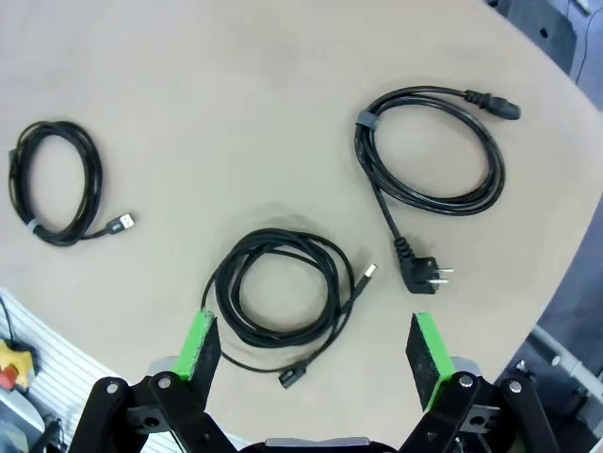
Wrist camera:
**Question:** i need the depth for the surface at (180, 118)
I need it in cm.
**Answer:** 30.5

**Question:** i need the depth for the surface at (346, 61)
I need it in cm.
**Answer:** 29.2

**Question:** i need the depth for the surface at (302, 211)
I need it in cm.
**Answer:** 32.2

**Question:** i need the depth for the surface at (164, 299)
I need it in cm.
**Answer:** 34.4

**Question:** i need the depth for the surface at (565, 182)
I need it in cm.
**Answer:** 31.2

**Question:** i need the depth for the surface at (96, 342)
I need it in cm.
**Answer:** 36.0

